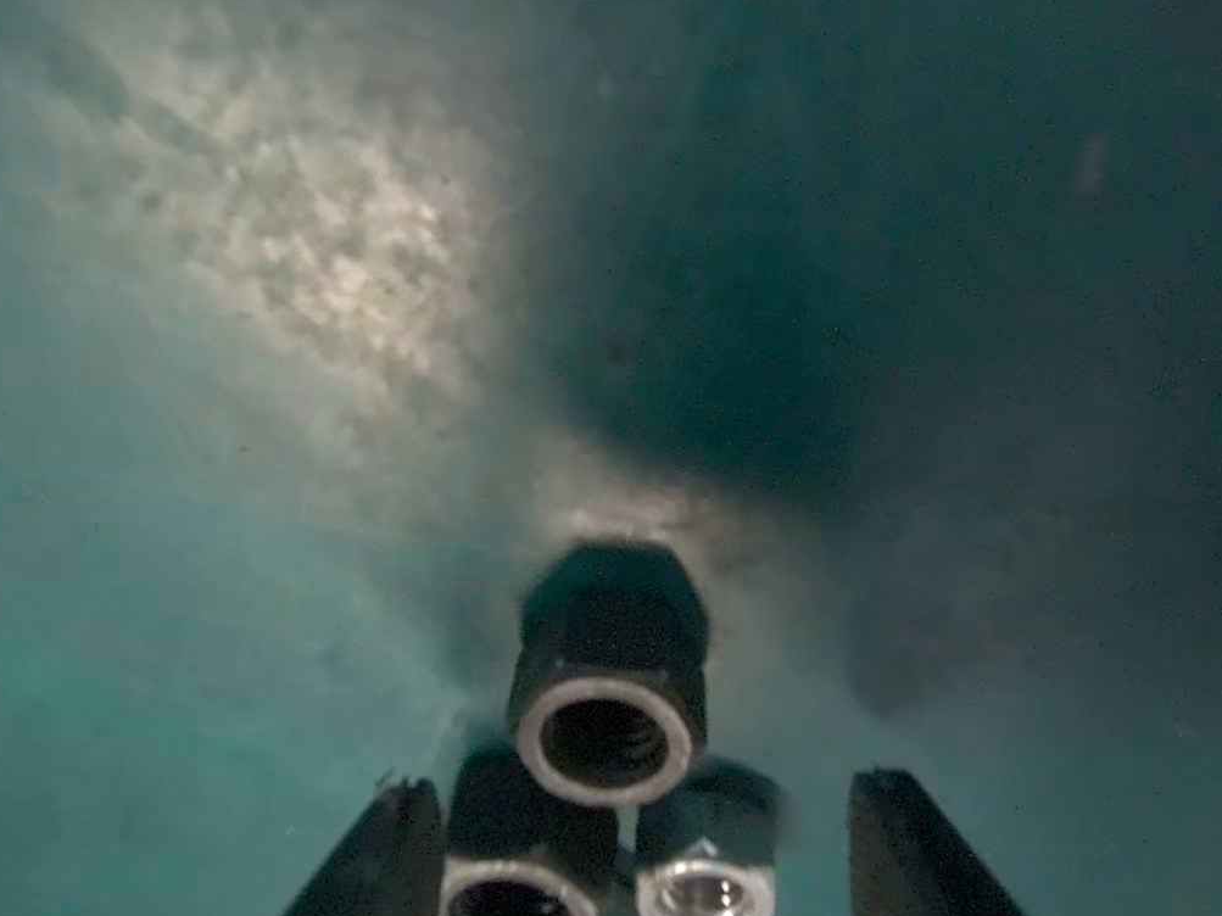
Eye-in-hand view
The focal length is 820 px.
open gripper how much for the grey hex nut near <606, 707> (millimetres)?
22 mm
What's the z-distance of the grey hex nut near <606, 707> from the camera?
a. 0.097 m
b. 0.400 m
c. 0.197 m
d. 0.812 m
a. 0.097 m
